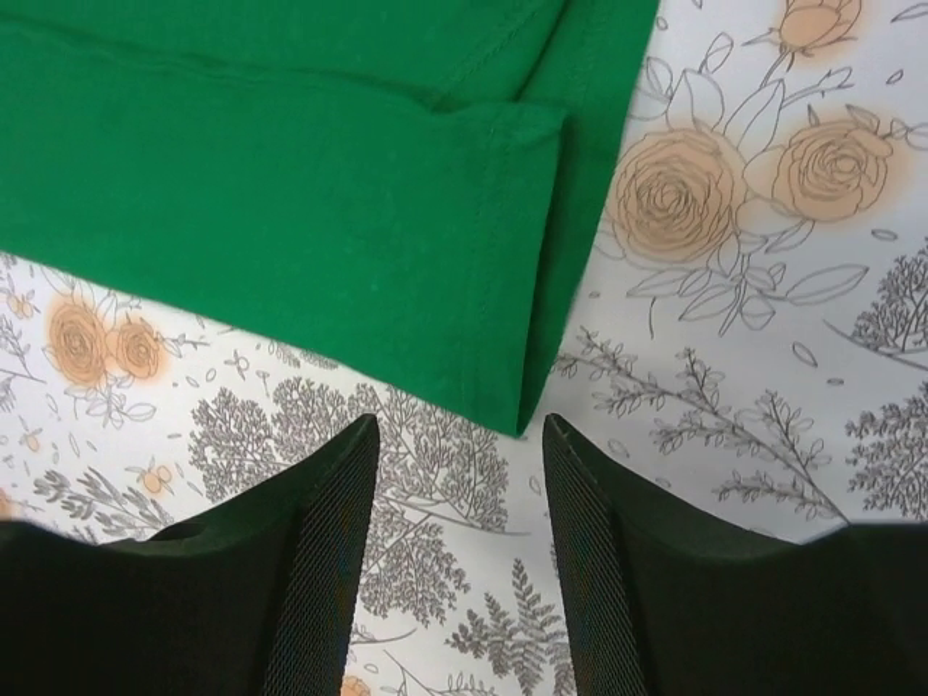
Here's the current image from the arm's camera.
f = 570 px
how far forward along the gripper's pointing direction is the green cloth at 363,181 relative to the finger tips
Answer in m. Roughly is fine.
0.09 meters
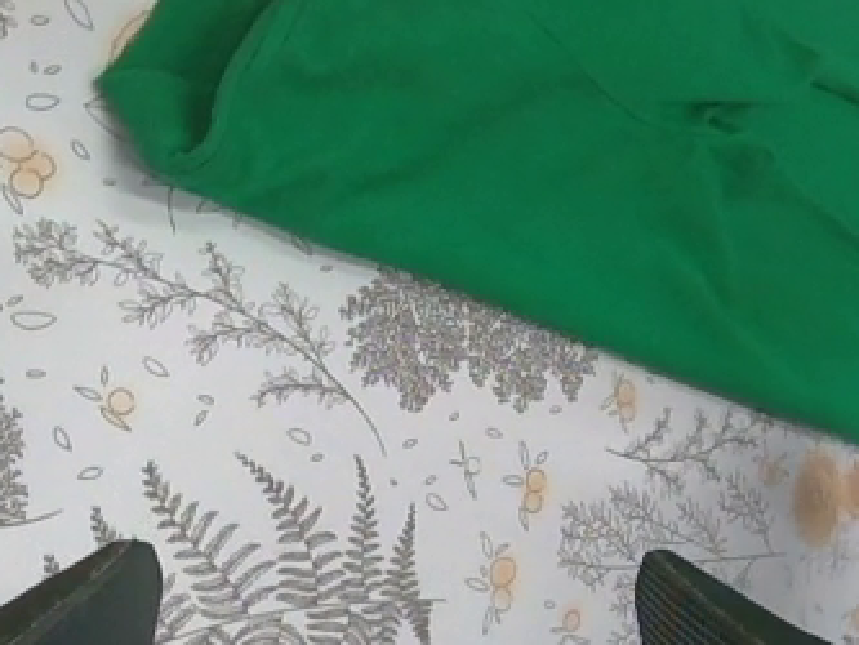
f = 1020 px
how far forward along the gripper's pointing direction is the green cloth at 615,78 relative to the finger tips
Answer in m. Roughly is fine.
0.26 meters
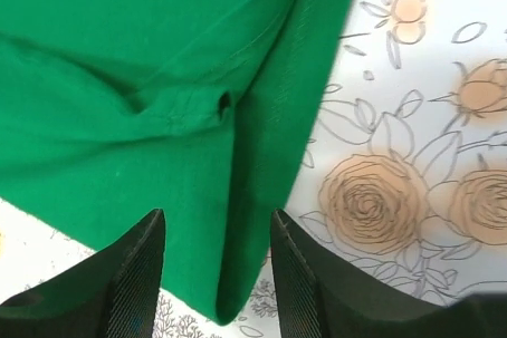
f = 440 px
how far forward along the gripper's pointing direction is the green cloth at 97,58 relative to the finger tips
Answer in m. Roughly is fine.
0.10 meters
